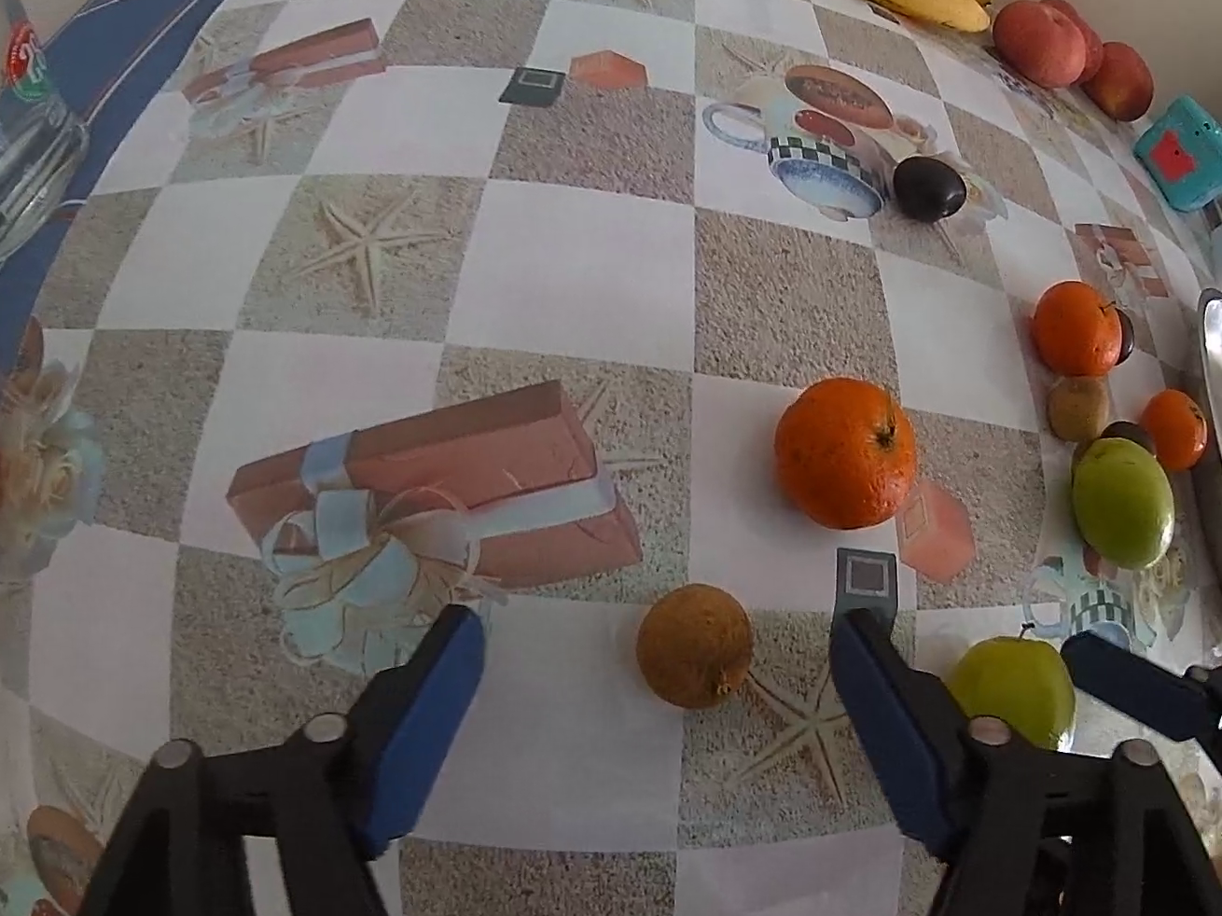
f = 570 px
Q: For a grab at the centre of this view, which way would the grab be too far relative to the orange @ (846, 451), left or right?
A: left
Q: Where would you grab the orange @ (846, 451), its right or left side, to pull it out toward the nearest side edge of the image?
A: right
